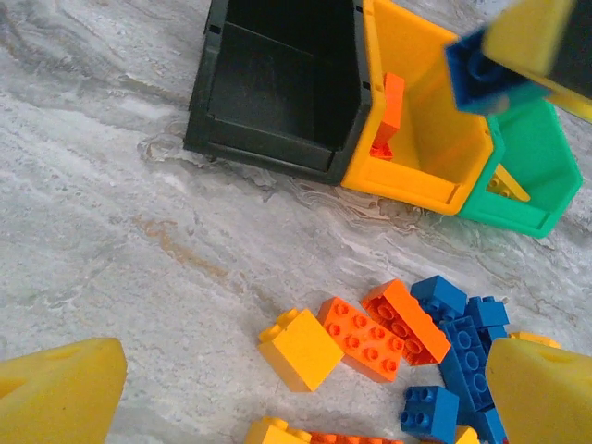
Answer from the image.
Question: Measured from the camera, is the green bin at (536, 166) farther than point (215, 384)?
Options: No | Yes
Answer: Yes

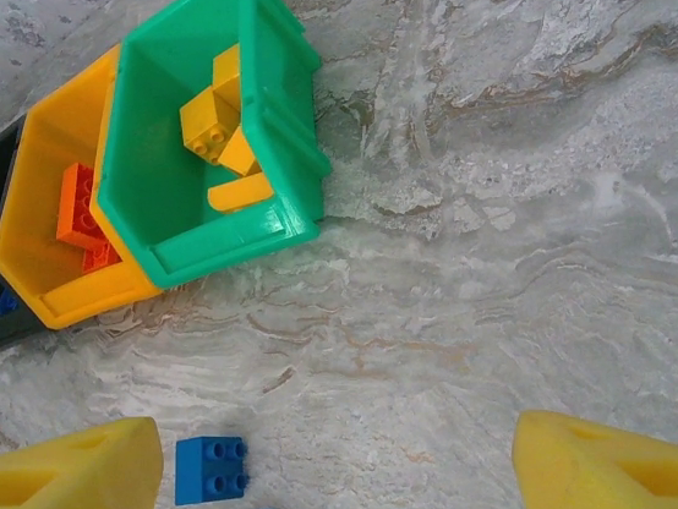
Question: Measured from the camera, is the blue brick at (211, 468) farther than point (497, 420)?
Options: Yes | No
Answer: Yes

